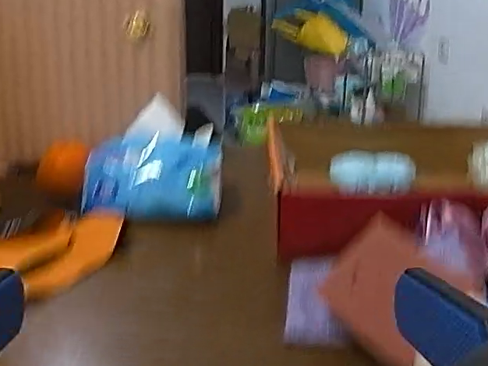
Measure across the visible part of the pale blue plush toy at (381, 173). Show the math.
Real size ≈ 9.7 cm
Edge pixels: (328, 170), (415, 175)
Size in the image = sqrt((415 - 328)^2 + (175 - 170)^2) = 87 px
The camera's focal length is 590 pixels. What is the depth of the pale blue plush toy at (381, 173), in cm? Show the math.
Distance = focal length * real size / size in the image = 590 * 9.7 / 87 = 65.8 cm
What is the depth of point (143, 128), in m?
0.587
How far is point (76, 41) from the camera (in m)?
0.636
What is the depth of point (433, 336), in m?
0.115
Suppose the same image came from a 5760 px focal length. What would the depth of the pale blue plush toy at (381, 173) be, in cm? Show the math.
Distance = focal length * real size / size in the image = 5760 * 9.7 / 87 = 642.2 cm
